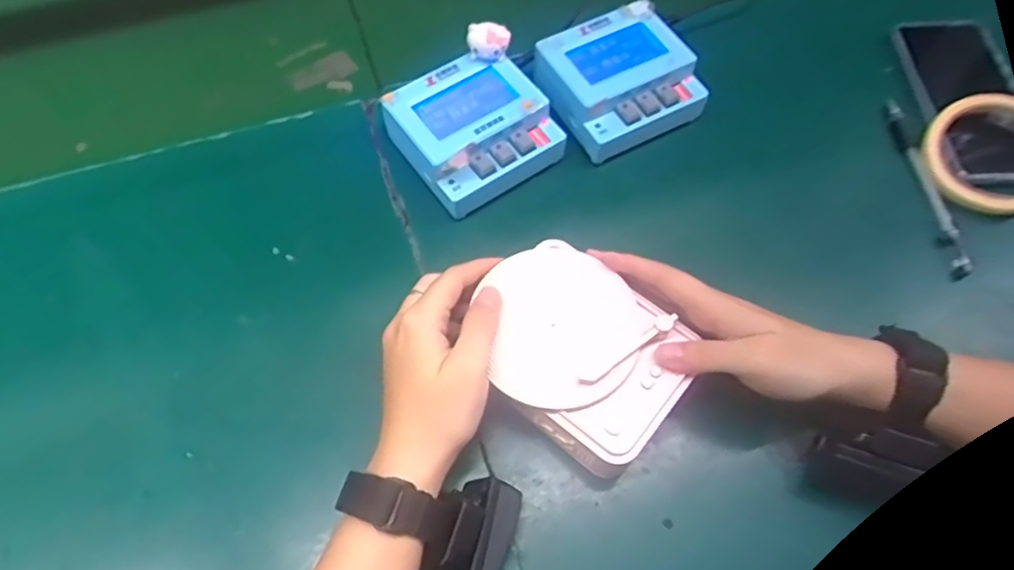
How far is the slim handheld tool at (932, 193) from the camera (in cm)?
47.0
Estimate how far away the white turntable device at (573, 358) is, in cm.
38.0
